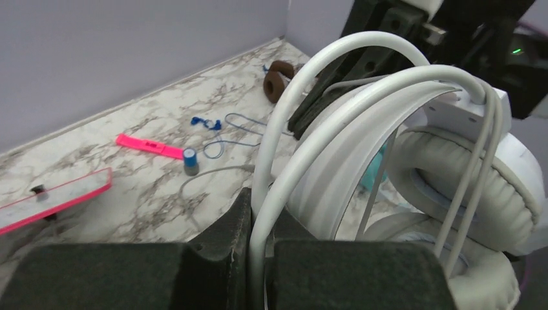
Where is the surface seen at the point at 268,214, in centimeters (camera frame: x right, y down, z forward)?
(-0.3, 1.8, 9.1)

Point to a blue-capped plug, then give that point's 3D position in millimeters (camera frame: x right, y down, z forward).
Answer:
(189, 160), at (-177, 4, 570)

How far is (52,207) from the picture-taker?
29.6 centimetres

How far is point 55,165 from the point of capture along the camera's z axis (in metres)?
0.576

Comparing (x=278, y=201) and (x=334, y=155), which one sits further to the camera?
(x=334, y=155)

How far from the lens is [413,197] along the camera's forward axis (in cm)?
22.5

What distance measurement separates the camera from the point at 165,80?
29.61 inches

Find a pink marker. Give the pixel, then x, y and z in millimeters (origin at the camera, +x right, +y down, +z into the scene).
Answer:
[150, 146], at (-282, -25, 624)

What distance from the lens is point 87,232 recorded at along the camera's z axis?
1.665ft

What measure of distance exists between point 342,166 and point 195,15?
0.714 metres

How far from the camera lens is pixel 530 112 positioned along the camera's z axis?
269 mm

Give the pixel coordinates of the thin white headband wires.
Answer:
(262, 212)

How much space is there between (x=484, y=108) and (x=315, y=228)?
11.1cm

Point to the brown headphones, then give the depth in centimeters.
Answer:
(277,76), 73.9 centimeters

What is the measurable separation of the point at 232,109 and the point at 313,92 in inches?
20.86

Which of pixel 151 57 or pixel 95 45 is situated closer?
pixel 95 45

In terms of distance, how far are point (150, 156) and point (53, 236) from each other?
0.225 metres

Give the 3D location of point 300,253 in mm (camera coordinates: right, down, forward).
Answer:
(3, 11, 33)

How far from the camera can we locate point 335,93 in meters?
0.230

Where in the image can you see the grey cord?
(493, 142)

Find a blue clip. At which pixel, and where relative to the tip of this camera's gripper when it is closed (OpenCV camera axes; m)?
[205, 122], offset (-0.169, -0.108, 0.546)

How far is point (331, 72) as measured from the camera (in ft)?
0.760

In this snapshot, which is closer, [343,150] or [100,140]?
[343,150]
